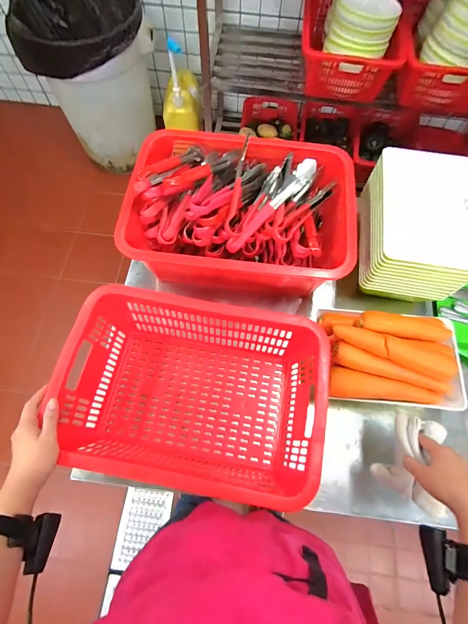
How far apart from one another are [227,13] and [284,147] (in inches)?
51.48

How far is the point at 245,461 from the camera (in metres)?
0.612

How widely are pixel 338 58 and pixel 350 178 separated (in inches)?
35.53

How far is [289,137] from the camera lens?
162.7 centimetres

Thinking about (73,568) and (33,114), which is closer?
(73,568)

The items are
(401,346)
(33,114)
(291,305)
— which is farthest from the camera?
(33,114)

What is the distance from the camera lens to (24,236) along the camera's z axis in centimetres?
181.6

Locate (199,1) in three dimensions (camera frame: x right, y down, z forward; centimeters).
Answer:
(-12.3, -112.1, 116.4)

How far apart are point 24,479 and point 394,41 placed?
1.751 metres

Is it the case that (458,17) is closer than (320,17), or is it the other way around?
(458,17)

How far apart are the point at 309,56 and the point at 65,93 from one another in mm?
1090

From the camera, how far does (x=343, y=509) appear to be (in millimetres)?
593

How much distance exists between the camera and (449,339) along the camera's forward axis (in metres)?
0.607

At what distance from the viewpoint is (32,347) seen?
1752 millimetres

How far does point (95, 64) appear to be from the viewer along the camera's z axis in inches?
53.36

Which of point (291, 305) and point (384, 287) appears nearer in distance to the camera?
point (384, 287)

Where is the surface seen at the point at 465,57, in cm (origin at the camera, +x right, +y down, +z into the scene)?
(87.2, -95.4, 120.0)

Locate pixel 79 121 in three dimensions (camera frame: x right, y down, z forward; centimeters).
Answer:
(-76.7, -94.0, 157.5)

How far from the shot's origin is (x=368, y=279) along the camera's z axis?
66.9 centimetres

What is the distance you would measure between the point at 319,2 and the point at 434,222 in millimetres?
1387

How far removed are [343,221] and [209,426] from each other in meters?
0.511

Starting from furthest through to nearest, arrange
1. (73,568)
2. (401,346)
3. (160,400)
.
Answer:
(73,568) → (160,400) → (401,346)

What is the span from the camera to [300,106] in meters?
1.780
